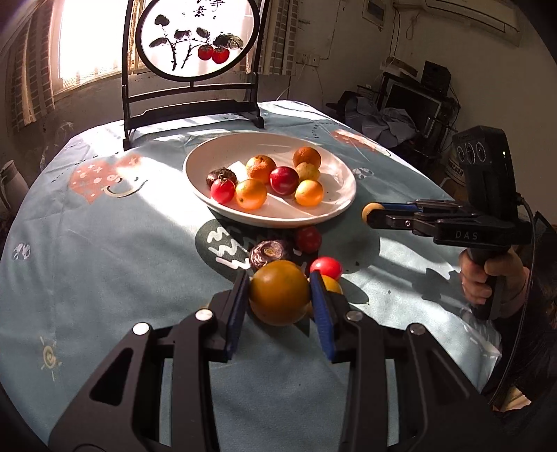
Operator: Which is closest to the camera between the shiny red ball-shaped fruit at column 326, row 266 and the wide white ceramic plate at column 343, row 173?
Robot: The shiny red ball-shaped fruit, it seems.
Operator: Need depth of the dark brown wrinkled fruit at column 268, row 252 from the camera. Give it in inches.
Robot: 8 inches or so.
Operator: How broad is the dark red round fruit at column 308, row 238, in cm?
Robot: roughly 3 centimetres
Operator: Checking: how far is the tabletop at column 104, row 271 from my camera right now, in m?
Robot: 0.17 metres or so.
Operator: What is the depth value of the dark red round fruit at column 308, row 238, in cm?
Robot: Roughly 22 centimetres.
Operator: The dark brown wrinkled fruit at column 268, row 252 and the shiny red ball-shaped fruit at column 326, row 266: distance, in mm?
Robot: That's roughly 58 millimetres.
